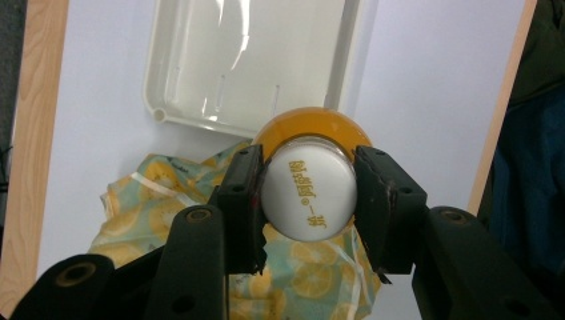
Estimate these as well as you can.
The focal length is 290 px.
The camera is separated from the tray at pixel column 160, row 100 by 12.9 in.
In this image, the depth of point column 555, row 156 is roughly 13.0 in.
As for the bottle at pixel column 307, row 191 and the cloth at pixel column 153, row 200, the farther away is the cloth.
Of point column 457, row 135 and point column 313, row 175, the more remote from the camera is point column 457, row 135.
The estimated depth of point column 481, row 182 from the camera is 12.4 in.
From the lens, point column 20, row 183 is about 15.6 in away.
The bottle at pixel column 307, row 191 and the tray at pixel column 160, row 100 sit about 11.3 in from each other.
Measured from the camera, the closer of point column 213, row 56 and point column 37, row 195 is point column 213, row 56.
